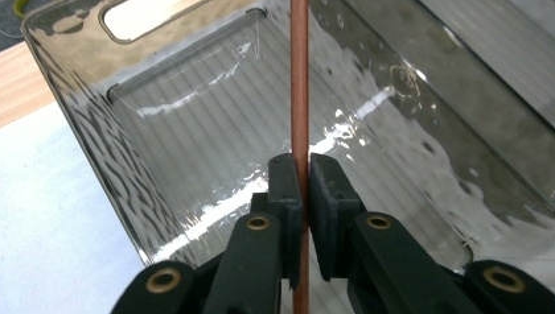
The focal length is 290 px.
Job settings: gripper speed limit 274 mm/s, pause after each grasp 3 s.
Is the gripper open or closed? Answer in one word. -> Closed
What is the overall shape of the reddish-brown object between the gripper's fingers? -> A long, thin, straight rod
between the stick near (299, 78) and pixel (250, 195) which is further from camera -> pixel (250, 195)
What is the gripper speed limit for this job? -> The gripper speed limit is 274 mm/s.
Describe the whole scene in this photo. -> A black gripper holds a thin reddish-brown rod upright in the image, above a clear, shiny plastic tray with a ridged base. A pale wood-look surface and a white area show at the left, and a grey surface lies under and behind the tray.
